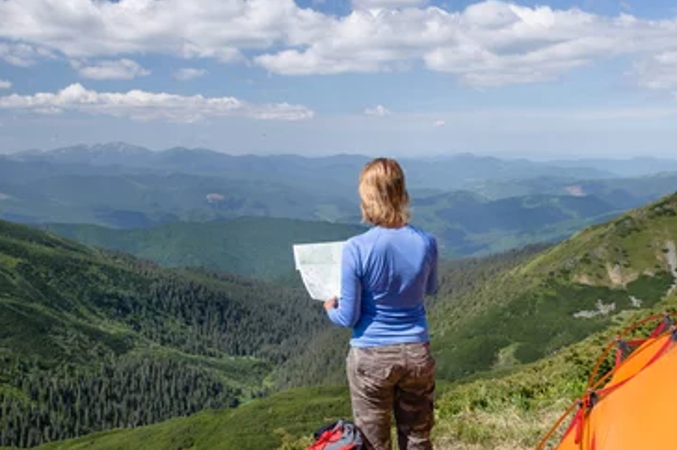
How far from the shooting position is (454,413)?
39.6 ft

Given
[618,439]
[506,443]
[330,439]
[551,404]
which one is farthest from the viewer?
[551,404]

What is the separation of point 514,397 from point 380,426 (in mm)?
7572

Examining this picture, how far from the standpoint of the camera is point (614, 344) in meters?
6.89

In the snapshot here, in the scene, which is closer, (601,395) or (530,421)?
(601,395)

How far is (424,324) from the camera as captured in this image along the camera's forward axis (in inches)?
223

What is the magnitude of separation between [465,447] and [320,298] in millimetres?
4603

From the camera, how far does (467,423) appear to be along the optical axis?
32.9 ft

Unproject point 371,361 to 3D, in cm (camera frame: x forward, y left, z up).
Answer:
(551, -30, -126)

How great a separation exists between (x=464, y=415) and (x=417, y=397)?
18.7 feet

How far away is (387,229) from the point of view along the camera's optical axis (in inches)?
222

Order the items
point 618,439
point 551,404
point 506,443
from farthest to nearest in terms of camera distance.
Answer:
point 551,404
point 506,443
point 618,439

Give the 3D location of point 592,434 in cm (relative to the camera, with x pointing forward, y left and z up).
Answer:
(518, -223, -184)

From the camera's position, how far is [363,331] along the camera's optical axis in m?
5.64

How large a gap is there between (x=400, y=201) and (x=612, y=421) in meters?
2.63

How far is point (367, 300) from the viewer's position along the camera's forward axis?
5622 mm

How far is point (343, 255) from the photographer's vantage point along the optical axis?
217 inches

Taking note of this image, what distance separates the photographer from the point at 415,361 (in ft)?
18.1

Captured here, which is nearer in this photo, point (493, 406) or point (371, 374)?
point (371, 374)

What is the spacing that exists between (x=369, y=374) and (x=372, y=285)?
822mm

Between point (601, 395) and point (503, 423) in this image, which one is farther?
point (503, 423)

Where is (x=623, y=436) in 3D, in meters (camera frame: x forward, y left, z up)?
(4.83, -2.34, -1.74)

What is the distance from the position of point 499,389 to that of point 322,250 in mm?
9982
